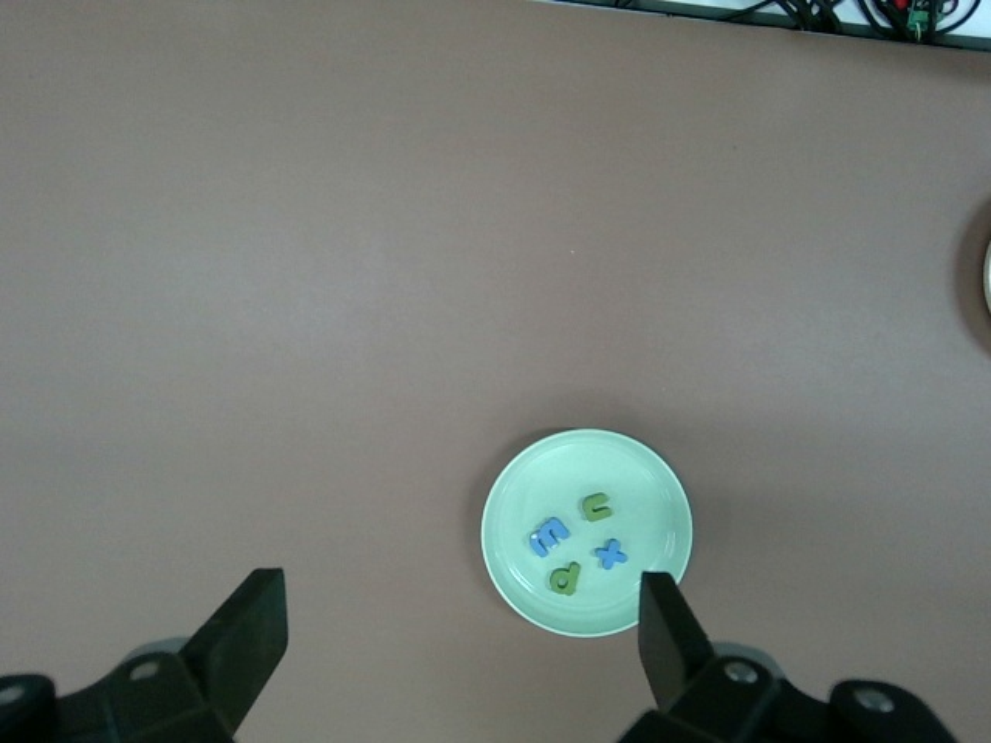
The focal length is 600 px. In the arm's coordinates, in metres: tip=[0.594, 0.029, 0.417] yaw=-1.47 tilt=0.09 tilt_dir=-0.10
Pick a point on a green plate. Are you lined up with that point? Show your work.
Green plate: pixel (613, 496)
Where the gripper would land: (483, 440)
Error right in the image ≈ 0.127 m
Error up in the image ≈ -0.057 m
Image right, in the arm's axes = (cos(yaw), sin(yaw)) = (cos(-1.47), sin(-1.47)) = (0.101, -0.995)
Image up, in the arm's axes = (-sin(yaw), cos(yaw)) = (0.995, 0.101)
Move = error right · image right + error up · image up = 0.127 · (0.101, -0.995) + (-0.057) · (0.995, 0.101) = (-0.044, -0.132) m
New position = tip + move = (0.594, 0.029) + (-0.044, -0.132) = (0.550, -0.103) m
Length of the move = √((-0.044)² + (-0.132)²) = 0.139 m
Lined up (within 0.02 m)? 0.139 ≥ 0.02, so no
